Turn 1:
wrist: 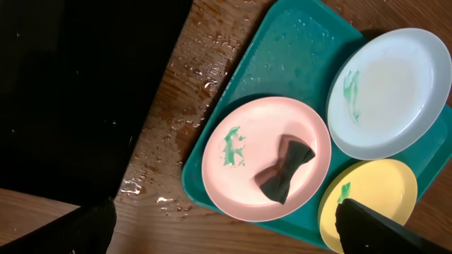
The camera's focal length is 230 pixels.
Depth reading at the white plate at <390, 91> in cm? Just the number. 33.7
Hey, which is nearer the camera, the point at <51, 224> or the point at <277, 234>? point at <51, 224>
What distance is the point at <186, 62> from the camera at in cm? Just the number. 27.6
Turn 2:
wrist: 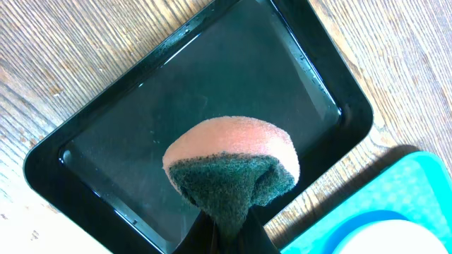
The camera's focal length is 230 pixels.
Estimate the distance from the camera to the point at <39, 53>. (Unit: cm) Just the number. 19.8
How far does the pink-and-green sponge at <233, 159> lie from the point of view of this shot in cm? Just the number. 7.4
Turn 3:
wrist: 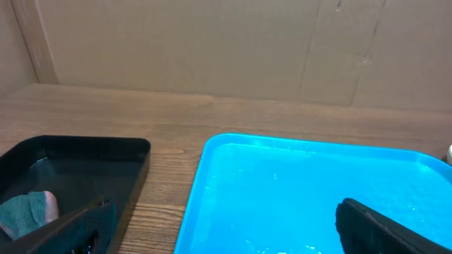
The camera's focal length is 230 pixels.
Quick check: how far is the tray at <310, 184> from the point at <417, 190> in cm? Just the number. 16.6
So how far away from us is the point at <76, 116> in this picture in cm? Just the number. 48.5
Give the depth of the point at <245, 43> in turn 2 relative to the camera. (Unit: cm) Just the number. 22.9
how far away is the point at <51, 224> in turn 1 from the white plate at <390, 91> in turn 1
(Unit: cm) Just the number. 40.8
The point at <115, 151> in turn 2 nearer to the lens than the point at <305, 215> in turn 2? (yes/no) yes
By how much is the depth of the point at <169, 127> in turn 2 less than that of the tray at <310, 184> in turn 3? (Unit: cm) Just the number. 11.7
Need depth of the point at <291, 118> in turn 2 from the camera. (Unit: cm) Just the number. 25.1
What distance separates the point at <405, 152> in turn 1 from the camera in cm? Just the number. 39.0
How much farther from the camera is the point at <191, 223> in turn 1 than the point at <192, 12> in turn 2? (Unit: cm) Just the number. 12.5
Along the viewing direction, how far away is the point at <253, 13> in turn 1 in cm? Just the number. 27.7
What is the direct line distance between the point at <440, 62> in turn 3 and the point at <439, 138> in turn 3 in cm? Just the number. 20.2
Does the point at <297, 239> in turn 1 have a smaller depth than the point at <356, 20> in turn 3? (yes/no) yes
